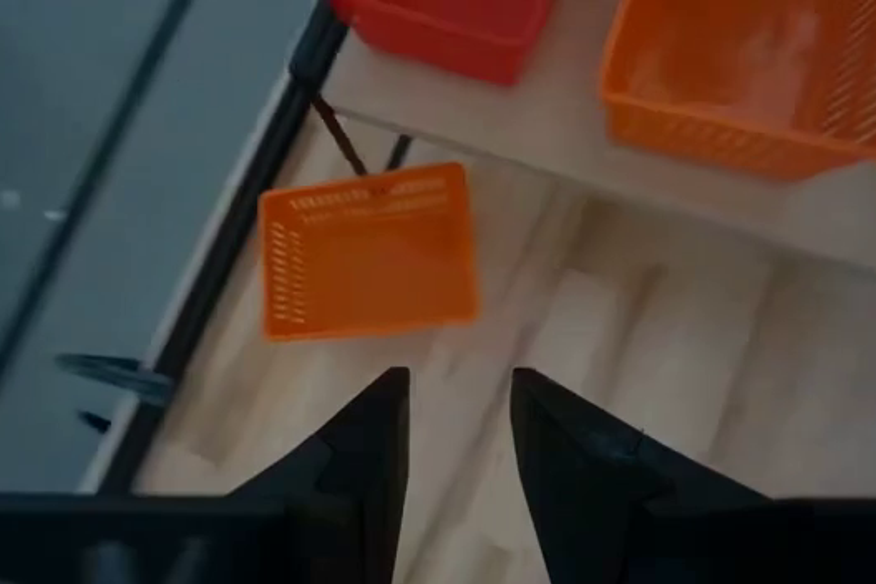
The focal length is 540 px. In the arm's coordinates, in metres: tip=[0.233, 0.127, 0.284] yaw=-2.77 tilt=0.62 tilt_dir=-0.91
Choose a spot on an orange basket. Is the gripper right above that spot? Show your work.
Orange basket: at (768, 88)
Spot straight below the gripper: (515, 425)
Gap right in the image ≈ 0.131 m
Gap up in the image ≈ 0.154 m
Image right, in the arm's axes = (cos(yaw), sin(yaw)) = (cos(-2.77), sin(-2.77)) = (-0.932, -0.363)
Image up, in the arm's axes = (-sin(yaw), cos(yaw)) = (0.363, -0.932)
Move = gap right × image right + gap up × image up = 0.131 × (-0.932, -0.363) + 0.154 × (0.363, -0.932) = (-0.066, -0.191) m
Goal = tip + move = (0.233, 0.127) + (-0.066, -0.191) = (0.167, -0.064) m
Distance to move = √((-0.066)² + (-0.191)²) = 0.202 m
Lined up (within 0.02 m)? 0.202 ≥ 0.02, so no
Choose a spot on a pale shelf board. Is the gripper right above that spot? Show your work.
Pale shelf board: at (860, 218)
Spot straight below the gripper: (515, 425)
Gap right in the image ≈ 0.162 m
Gap up in the image ≈ 0.088 m
Image right, in the arm's axes = (cos(yaw), sin(yaw)) = (cos(-2.77), sin(-2.77)) = (-0.932, -0.363)
Image up, in the arm's axes = (-sin(yaw), cos(yaw)) = (0.363, -0.932)
Move = gap right × image right + gap up × image up = 0.162 × (-0.932, -0.363) + 0.088 × (0.363, -0.932) = (-0.119, -0.141) m
Goal = tip + move = (0.233, 0.127) + (-0.119, -0.141) = (0.114, -0.014) m
Distance to move = √((-0.119)² + (-0.141)²) = 0.185 m
Lined up (within 0.02 m)? 0.185 ≥ 0.02, so no
